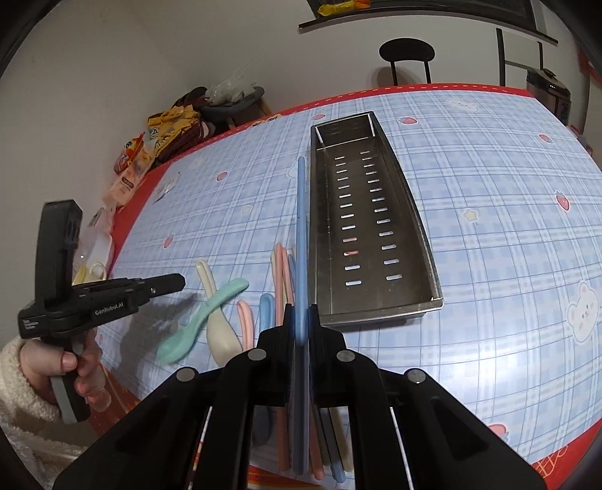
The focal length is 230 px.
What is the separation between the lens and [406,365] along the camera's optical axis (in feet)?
0.49

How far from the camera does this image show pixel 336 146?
1.066 ft

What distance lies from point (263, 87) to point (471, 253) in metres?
1.28

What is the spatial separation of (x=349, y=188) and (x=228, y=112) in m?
0.92

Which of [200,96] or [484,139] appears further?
[200,96]

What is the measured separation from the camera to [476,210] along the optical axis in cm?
18.7

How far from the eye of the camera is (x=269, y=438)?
15.2 centimetres

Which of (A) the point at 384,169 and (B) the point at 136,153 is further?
(B) the point at 136,153

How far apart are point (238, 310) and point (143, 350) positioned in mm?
186

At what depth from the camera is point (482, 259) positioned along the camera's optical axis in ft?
0.53

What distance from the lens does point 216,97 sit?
86.3 cm

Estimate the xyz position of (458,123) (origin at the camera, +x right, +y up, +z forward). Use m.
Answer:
(0.250, 0.200, 0.260)

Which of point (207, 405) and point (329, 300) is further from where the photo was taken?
point (329, 300)

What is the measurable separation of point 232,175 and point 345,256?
11.12 inches

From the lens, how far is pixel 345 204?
0.26 metres

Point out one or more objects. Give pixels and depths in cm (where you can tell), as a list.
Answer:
- blue chopstick [301,225]
- steel tray [425,245]: 15.4 cm

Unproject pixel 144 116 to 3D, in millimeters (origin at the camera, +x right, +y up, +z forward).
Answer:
(-758, 651, 793)

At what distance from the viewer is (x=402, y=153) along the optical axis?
267 millimetres
